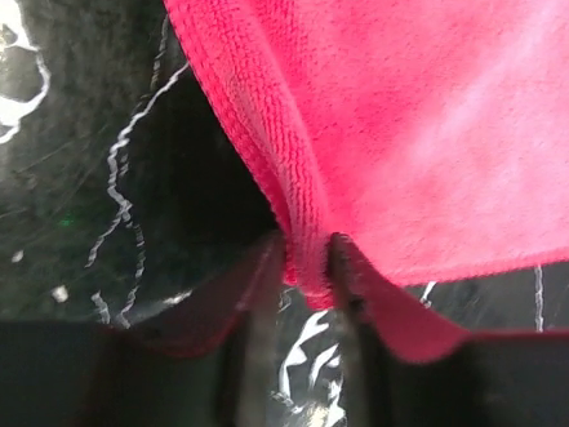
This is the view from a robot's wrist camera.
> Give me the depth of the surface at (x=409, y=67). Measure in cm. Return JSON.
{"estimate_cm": 14.1}
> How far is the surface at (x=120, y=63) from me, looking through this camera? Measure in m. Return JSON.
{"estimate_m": 0.126}
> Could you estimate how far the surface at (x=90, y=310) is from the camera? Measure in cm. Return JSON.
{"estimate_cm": 14.6}
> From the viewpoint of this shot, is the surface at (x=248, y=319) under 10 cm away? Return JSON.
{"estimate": true}
